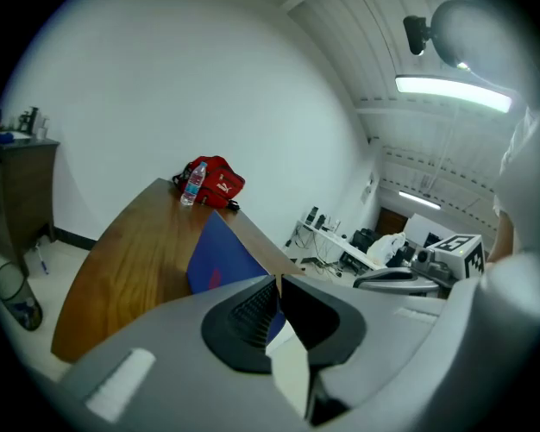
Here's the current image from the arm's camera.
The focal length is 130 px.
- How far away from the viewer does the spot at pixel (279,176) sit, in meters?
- about 1.203 meters
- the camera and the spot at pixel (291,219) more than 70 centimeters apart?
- yes
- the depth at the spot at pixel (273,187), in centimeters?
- about 121.9 centimeters
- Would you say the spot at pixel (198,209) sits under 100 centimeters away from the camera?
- yes
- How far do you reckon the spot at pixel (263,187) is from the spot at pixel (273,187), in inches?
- about 4.1 inches
